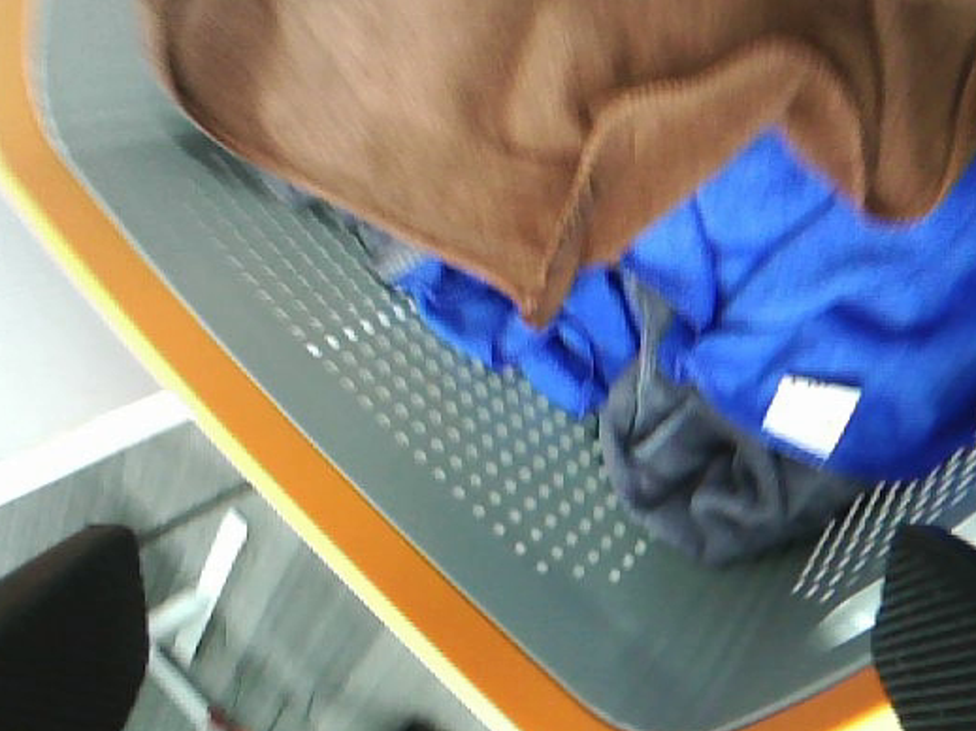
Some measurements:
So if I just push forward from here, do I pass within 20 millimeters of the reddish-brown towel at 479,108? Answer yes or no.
no
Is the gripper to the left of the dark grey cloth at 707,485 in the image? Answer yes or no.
yes
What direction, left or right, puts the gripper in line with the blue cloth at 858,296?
right
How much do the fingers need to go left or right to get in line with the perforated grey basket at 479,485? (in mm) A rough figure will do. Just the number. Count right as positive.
-10
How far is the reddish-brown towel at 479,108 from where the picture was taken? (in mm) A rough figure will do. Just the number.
320
